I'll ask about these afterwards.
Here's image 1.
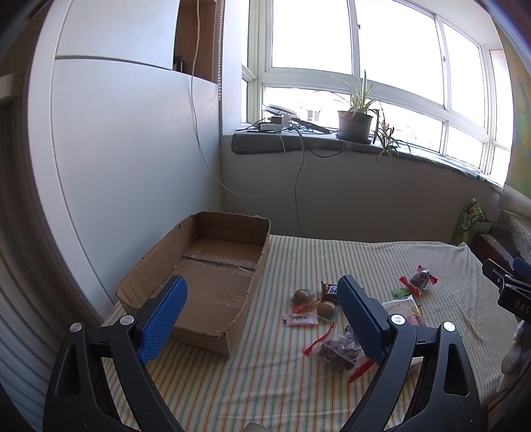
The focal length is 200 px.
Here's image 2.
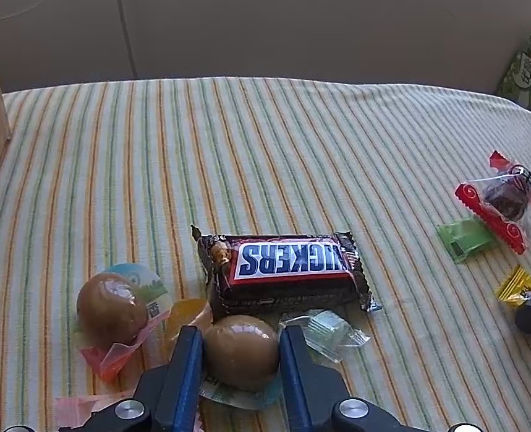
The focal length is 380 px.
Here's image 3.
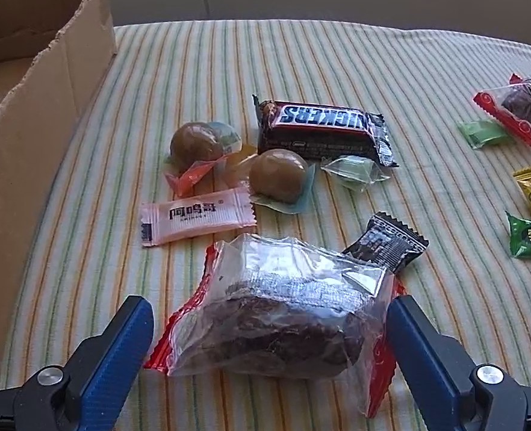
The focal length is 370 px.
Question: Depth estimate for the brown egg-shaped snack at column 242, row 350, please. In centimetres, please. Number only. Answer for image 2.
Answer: 11.3

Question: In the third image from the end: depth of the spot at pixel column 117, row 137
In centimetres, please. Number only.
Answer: 25.0

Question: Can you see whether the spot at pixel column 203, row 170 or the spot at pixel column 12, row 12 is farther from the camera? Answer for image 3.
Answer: spot at pixel column 12, row 12

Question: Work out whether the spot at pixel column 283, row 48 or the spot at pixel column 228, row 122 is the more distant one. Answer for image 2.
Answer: spot at pixel column 283, row 48

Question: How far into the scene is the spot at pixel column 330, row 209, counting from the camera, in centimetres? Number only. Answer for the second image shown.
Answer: 19.2

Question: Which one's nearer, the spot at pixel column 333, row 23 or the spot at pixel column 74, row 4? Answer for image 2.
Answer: spot at pixel column 74, row 4

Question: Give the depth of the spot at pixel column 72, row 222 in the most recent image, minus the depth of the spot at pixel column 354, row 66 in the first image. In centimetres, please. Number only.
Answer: -87.4

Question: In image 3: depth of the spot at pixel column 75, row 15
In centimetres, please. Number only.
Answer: 15.4

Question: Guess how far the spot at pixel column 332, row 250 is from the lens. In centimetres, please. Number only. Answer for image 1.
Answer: 40.2

